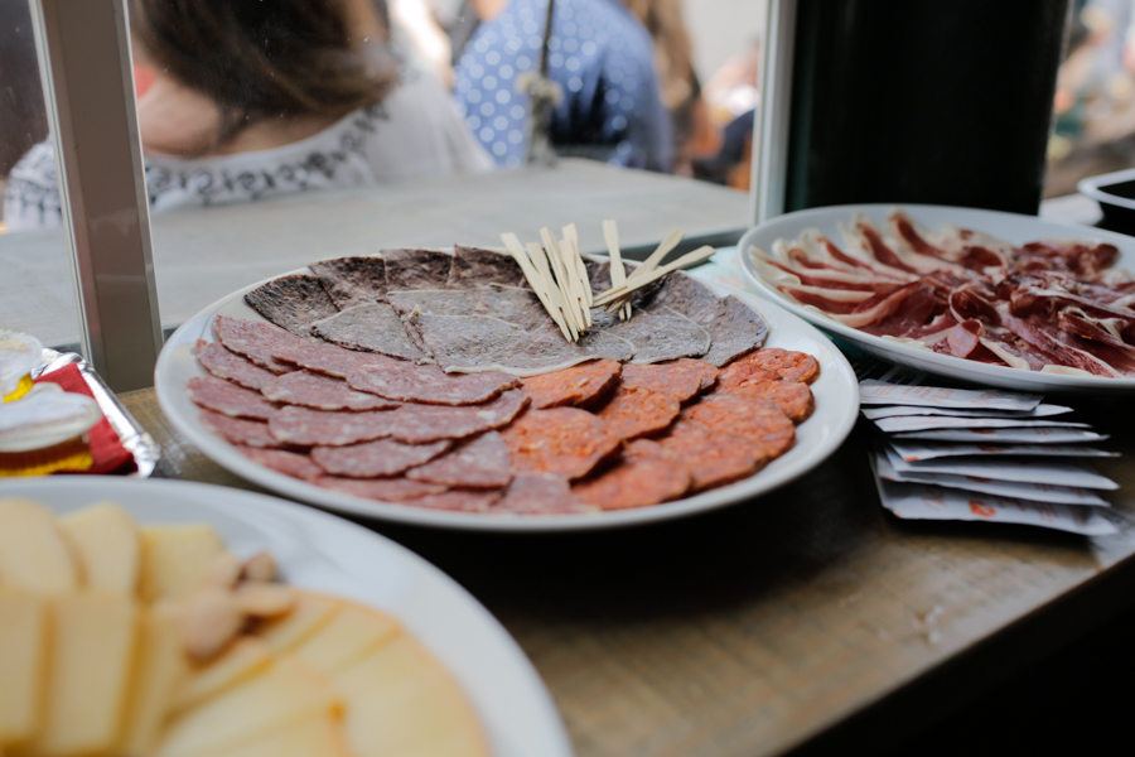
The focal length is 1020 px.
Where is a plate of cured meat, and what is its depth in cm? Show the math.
Pixel: (503, 393)
Endpoints: (155, 377), (856, 408)
Apparent size = √((856 - 155)² + (408 - 377)²) = 702 px
True size ≈ 29.8 cm
Distance = focal length × true size / apparent size = 1020 × 29.8 / 702 = 43.3 cm
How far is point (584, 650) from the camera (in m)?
0.342
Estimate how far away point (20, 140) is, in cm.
50.6
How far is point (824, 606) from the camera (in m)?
0.365
